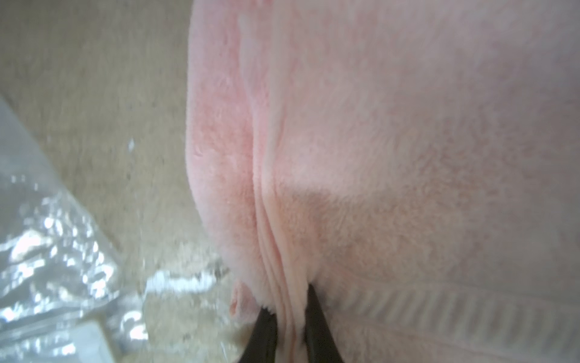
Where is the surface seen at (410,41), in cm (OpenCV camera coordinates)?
(4.9, -5.2, 8.1)

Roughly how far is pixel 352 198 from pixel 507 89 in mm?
73

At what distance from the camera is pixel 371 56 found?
3.26 inches

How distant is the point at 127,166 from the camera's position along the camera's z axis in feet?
0.327

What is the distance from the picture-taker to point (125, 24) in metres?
0.092

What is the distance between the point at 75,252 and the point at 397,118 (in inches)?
6.62

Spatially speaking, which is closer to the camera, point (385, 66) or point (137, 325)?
point (385, 66)

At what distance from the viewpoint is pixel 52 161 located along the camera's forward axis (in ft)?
0.328

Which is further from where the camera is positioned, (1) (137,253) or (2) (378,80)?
(1) (137,253)

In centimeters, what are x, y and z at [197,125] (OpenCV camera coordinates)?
(-4.2, -2.4, 9.4)

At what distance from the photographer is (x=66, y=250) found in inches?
4.13

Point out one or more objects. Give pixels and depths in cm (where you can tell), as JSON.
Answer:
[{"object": "pink towel", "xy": [376, 141]}, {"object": "table", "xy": [94, 94], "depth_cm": 9.6}]

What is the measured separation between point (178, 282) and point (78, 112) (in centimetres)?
9.1

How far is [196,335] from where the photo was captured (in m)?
0.109

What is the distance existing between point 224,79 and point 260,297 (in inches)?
3.78

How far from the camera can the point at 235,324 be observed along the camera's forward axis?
0.108 metres

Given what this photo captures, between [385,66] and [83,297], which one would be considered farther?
[83,297]

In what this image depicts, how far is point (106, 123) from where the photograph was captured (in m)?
0.098
